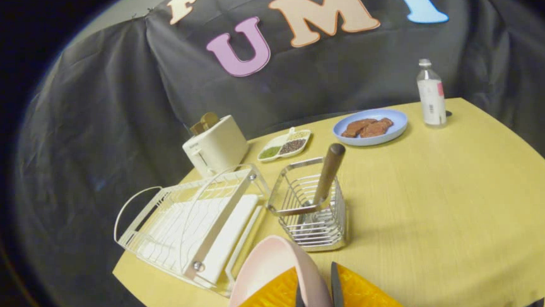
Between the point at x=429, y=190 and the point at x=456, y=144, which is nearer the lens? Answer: I'd say the point at x=429, y=190.
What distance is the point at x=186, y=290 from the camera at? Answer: It's about 0.272 meters away.
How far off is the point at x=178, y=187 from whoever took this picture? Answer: About 0.538 meters.
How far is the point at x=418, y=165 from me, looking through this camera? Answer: That's 0.287 meters.
